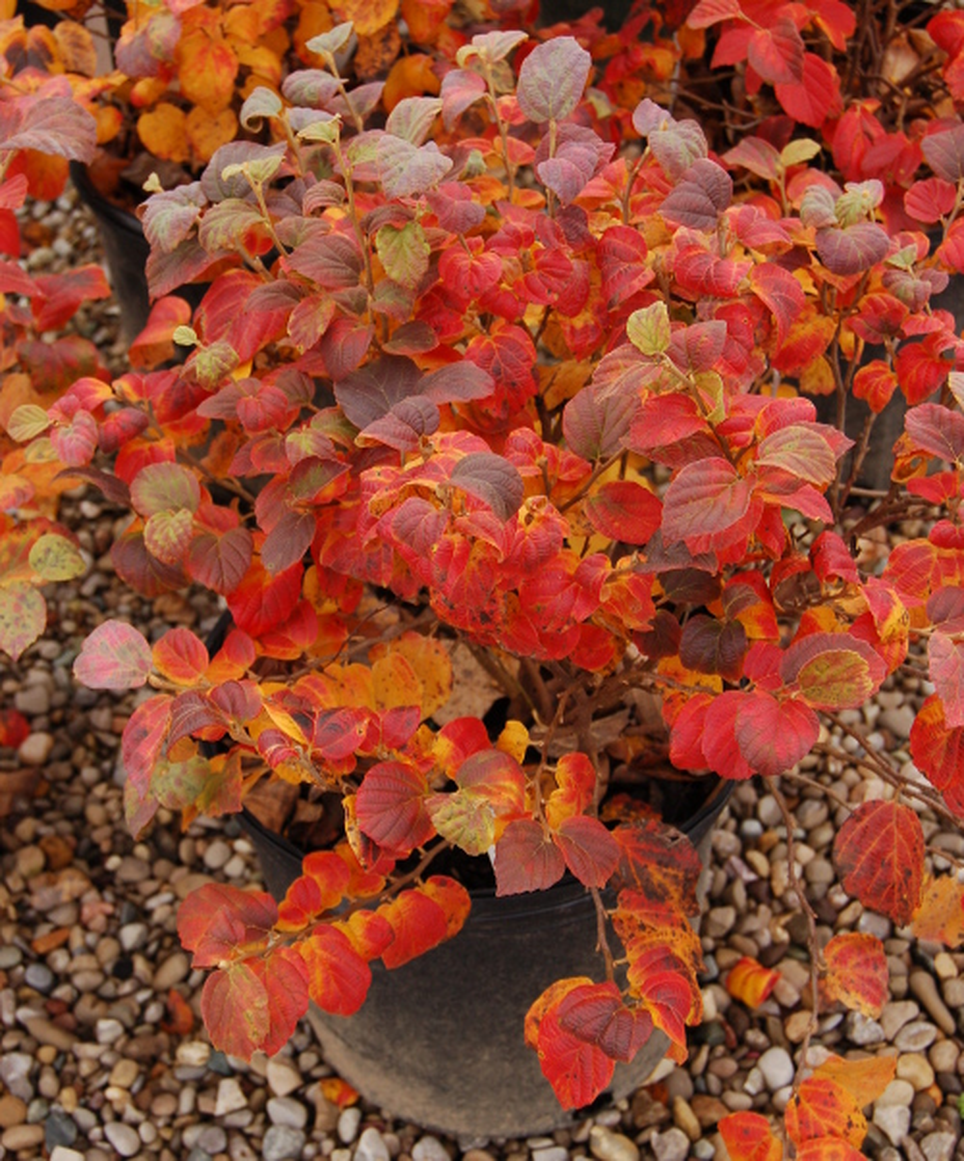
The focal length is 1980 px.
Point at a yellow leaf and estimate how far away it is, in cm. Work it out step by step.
Location: (423, 666)
Edge pixels: (401, 635), (446, 701)
Size in pixels = sqrt((446 - 401)^2 + (701 - 635)^2) = 80 px
True size: about 4.2 cm
Distance = focal length * true size / size in pixels = 1980 * 4.2 / 80 = 104.0 cm
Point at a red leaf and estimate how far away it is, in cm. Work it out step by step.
Location: (882, 859)
Edge pixels: (870, 803), (897, 922)
Size in pixels = sqrt((897 - 870)^2 + (922 - 803)^2) = 122 px
True size: about 5.7 cm
Distance = focal length * true size / size in pixels = 1980 * 5.7 / 122 = 92.5 cm
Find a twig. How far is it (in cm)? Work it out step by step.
Location: (808, 932)
Edge pixels: (774, 782), (797, 1090)
Size in pixels = sqrt((797 - 774)^2 + (1090 - 782)^2) = 309 px
True size: about 15.3 cm
Distance = focal length * true size / size in pixels = 1980 * 15.3 / 309 = 98.0 cm
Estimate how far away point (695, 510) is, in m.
0.83
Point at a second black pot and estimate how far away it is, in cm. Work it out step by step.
Location: (124, 255)
Edge pixels: (80, 162), (145, 324)
Size in pixels = sqrt((145 - 80)^2 + (324 - 162)^2) = 175 px
True size: about 13.0 cm
Distance = focal length * true size / size in pixels = 1980 * 13.0 / 175 = 147.1 cm
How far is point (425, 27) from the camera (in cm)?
126.4
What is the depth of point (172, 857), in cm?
136.3
